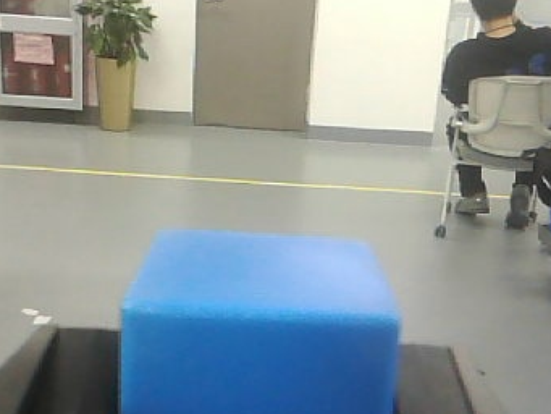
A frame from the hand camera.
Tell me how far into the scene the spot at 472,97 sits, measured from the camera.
3620 mm.
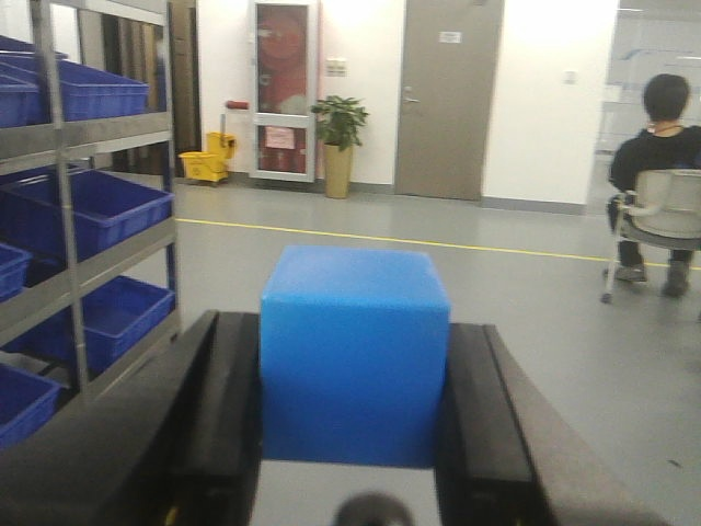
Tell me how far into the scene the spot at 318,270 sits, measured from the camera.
102 mm.
